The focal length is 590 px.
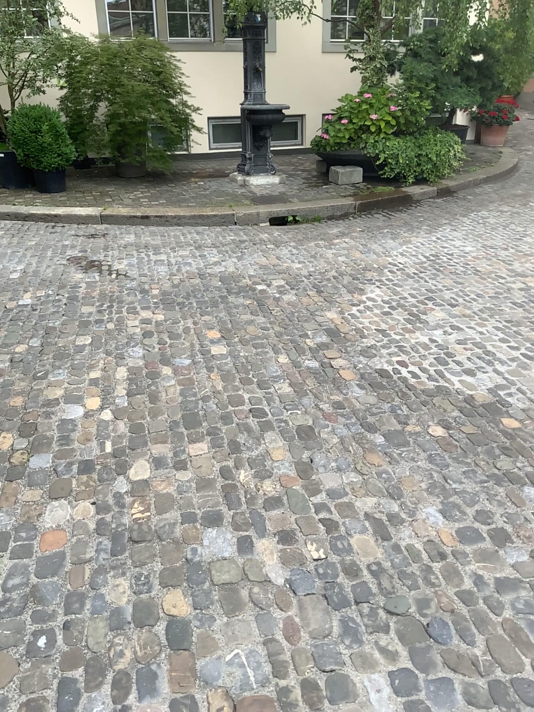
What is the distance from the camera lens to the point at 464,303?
14.4 ft

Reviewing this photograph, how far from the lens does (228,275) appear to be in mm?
4961

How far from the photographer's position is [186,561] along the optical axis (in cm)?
205

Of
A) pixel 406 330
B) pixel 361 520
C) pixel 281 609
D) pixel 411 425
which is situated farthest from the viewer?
pixel 406 330

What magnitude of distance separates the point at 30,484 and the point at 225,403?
1026 mm

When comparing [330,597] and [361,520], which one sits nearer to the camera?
[330,597]

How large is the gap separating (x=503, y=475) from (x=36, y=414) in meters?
2.17

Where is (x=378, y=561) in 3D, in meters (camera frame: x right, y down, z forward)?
(0.39, 0.74, 2.06)

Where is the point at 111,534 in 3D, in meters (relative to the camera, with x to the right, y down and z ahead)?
(-0.56, 0.68, 2.15)

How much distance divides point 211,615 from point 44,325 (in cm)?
264

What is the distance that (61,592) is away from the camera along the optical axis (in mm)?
1914

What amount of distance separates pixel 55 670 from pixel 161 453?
3.51 ft

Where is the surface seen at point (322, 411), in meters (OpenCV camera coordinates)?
(0.29, 0.32, 2.97)

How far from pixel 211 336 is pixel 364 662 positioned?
2.40 metres

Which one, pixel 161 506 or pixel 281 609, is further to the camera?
pixel 161 506

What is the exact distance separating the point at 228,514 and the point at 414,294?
9.23 ft

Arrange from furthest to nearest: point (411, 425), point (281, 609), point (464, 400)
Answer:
point (464, 400) > point (411, 425) > point (281, 609)

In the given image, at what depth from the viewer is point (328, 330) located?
12.8 ft

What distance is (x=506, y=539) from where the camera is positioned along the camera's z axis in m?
2.15

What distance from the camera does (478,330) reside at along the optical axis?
12.8ft

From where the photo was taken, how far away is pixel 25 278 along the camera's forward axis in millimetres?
4891

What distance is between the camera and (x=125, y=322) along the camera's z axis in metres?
3.99
